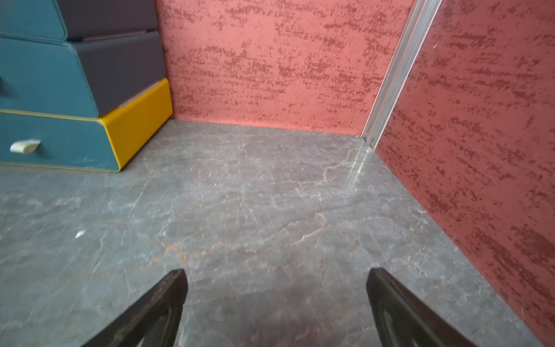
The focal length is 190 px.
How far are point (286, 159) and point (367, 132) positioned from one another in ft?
0.918

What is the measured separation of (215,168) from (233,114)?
195 mm

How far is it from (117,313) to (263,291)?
121 mm

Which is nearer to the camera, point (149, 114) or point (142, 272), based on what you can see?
point (142, 272)

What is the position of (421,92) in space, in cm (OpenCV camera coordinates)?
(29.9, -14.7, 39.1)

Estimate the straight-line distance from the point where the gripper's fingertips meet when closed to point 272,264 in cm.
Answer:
12.0

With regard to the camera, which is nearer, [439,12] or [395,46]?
[439,12]

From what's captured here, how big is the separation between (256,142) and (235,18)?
221 mm

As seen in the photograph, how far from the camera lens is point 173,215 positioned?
0.239 meters

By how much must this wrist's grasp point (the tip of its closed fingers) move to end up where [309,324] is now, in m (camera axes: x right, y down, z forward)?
(0.030, 0.075, 0.074)

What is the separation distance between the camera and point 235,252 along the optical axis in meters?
0.212

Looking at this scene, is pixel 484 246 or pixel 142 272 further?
pixel 484 246

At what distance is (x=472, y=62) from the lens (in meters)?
0.305

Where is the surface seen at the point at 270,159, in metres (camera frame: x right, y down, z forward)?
(-0.007, -0.019, 0.361)

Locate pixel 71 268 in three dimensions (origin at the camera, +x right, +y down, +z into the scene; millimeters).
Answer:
(-188, 85, 180)

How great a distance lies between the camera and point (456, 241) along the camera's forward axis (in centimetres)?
32.0

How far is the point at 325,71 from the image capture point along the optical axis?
0.439 meters

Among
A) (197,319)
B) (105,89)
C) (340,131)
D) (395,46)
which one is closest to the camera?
(197,319)

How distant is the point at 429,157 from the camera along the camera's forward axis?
0.371 meters

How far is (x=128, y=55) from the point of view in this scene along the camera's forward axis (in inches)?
10.58

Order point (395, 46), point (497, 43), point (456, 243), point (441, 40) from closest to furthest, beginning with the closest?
point (497, 43) → point (456, 243) → point (441, 40) → point (395, 46)

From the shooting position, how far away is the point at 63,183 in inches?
10.03

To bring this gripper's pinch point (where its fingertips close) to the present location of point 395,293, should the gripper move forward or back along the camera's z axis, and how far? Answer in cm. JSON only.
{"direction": "back", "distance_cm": 1.9}

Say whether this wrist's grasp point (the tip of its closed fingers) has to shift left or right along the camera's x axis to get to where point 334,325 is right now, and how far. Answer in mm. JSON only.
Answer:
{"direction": "right", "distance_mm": 53}

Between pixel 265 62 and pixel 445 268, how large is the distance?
0.433 m

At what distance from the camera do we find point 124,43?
0.849 feet

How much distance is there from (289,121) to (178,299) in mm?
451
